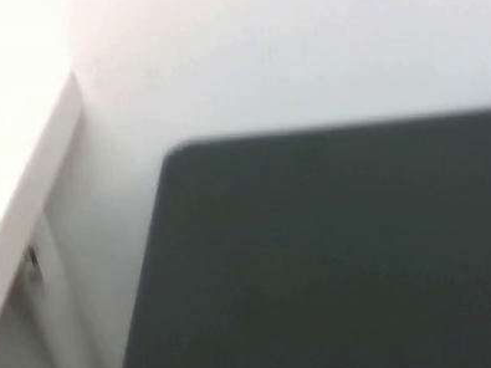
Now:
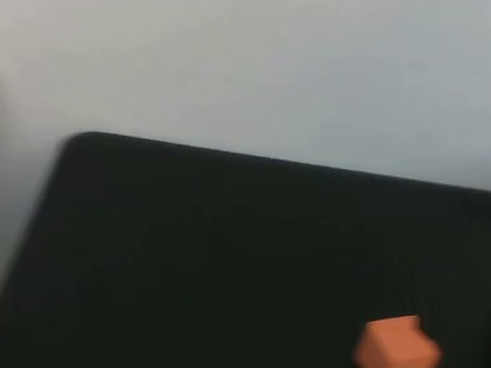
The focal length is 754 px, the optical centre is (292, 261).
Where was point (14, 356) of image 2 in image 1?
[161, 353]
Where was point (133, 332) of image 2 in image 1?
[273, 307]
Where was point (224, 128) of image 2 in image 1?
[315, 98]
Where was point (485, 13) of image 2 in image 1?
out of view
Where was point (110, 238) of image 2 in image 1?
[228, 227]
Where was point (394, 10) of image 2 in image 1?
out of view
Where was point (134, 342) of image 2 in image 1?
[276, 316]
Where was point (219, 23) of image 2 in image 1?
out of view
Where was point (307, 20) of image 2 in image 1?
out of view
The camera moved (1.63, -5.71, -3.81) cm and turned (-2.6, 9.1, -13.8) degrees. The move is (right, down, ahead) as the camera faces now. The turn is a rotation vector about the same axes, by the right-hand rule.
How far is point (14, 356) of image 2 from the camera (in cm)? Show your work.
Same point in image 1: (161, 353)
Lens distortion: small
With the camera's turn undone = (161, 353) rotated by (2.6, -9.1, 13.8) degrees = (20, 272)
Disparity in y = 272 − 356 = -84 px
Pixels from centre = 272 − 261 = 11 px
Depth = (focal length × move down − pixels from centre × move ahead) / disparity = (754 × (-5.71) − 11 × (-3.81)) / (-84) = (-4305.34 − (-41.91)) / (-84) = -4263.43 / (-84) = 50.8 cm
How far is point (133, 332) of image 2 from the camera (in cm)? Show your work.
Same point in image 1: (273, 307)
Lens distortion: small
With the camera's turn undone = (273, 307) rotated by (2.6, -9.1, 13.8) degrees = (146, 253)
Disparity in y = 253 − 332 = -79 px
Pixels from centre = 253 − 261 = -8 px
Depth = (focal length × move down − pixels from centre × move ahead) / disparity = (754 × (-5.71) − (-8) × (-3.81)) / (-79) = (-4305.34 − 30.48) / (-79) = -4335.82 / (-79) = 54.9 cm
